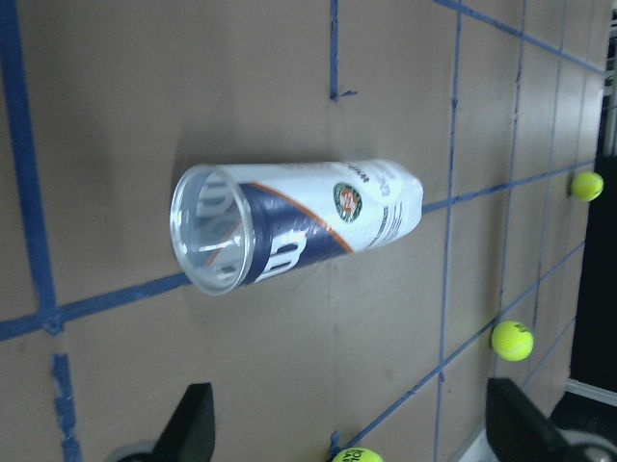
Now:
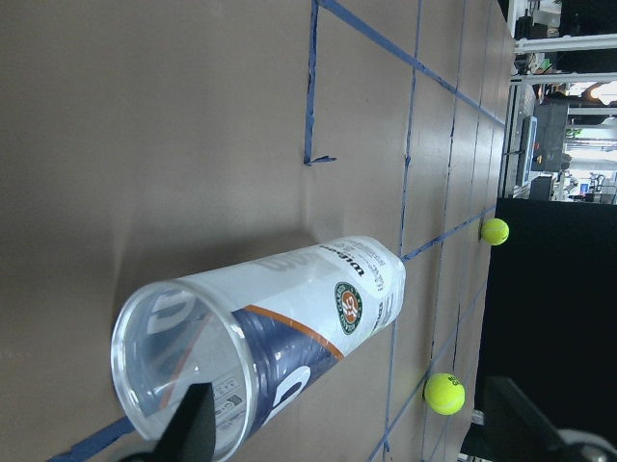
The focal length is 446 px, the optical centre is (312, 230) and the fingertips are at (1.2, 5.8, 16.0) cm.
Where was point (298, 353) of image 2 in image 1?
[293, 222]
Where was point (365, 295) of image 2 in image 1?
[367, 196]
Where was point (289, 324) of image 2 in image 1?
[285, 201]
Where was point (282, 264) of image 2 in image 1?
[293, 166]
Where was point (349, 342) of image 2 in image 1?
[349, 231]
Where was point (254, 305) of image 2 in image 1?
[257, 183]
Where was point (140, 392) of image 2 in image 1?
[189, 247]
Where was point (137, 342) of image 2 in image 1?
[189, 211]
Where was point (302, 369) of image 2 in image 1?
[297, 235]
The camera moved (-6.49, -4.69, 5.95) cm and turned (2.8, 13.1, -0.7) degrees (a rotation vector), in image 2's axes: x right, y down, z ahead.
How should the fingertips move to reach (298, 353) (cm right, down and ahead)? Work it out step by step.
In image 1: (293, 222)
Lens distortion: small
With the camera's turn undone = (293, 222) rotated by (-2.8, -13.1, 0.7) degrees = (188, 243)
Parallax in x = 188 − 298 = -110 px
Pixels from centre = 188 − 312 = -124 px
Depth = (focal length × move right − pixels from centre × move ahead) ÷ parallax = (446 × (-6.49) − (-124) × 5.95) ÷ (-110) = (-2894.54 − (-737.8)) ÷ (-110) = -2156.74 ÷ (-110) = 19.6 cm
Right of the camera = (x − centre x) × depth ÷ focal length = (298 − 312) × 19.6 ÷ 446 = -0.6 cm
Down from the camera = (y − centre y) × depth ÷ focal length = (353 − 230) × 19.6 ÷ 446 = 5.4 cm
Offset = (right, down, depth) − fingertips = (-0.6, 5.4, 19.6) − (1.2, 5.8, 16.0) = (-1.8, -0.4, 3.6) cm
Would closing now pinch that exact spot? no
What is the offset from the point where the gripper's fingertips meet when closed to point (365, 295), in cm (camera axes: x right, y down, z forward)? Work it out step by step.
In image 1: (367, 196)
Lens distortion: small
With the camera's turn undone = (367, 196) rotated by (-2.8, -13.1, 0.7) degrees = (265, 218)
Parallax in x = 265 − 365 = -100 px
Pixels from centre = 265 − 312 = -47 px
Depth = (focal length × move right − pixels from centre × move ahead) ÷ parallax = (446 × (-6.49) − (-47) × 5.95) ÷ (-100) = (-2894.54 − (-279.65)) ÷ (-100) = -2614.89 ÷ (-100) = 26.1 cm
Right of the camera = (x − centre x) × depth ÷ focal length = (365 − 312) × 26.1 ÷ 446 = 3.1 cm
Down from the camera = (y − centre y) × depth ÷ focal length = (295 − 230) × 26.1 ÷ 446 = 3.8 cm
Offset = (right, down, depth) − fingertips = (3.1, 3.8, 26.1) − (1.2, 5.8, 16.0) = (1.9, -2.0, 10.1) cm
Would closing now pinch that exact spot? no
